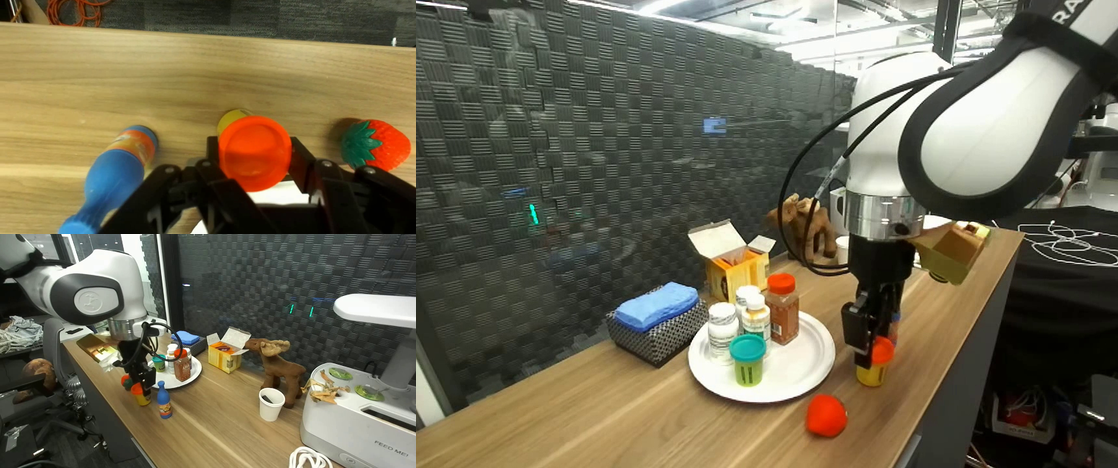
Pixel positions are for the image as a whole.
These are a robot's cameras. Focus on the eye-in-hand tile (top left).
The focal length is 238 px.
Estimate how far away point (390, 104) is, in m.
0.207
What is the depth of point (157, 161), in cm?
21.6
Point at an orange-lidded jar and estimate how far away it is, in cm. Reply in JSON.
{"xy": [254, 155], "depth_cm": 15.7}
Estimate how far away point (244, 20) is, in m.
1.212
